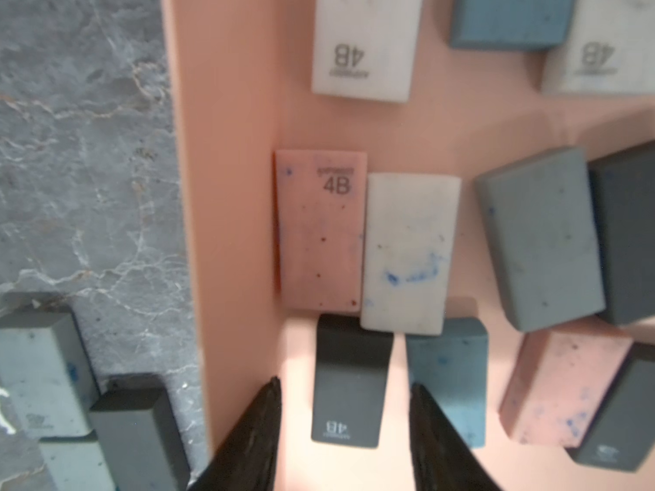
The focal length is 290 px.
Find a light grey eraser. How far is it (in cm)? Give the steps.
Position in the image: (34, 343)
Edges: (22, 311), (66, 436)
Apparent span = √((66 - 22)² + (436 - 311)²) = 133 px
True span ≈ 4.7 cm
Distance from the camera = focal length × true span / apparent span = 290 × 4.7 / 133 = 10.2 cm
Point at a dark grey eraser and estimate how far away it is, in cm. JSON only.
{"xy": [133, 419], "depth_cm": 11.0}
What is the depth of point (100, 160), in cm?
9.2
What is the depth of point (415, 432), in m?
0.088
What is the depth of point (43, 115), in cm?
8.8
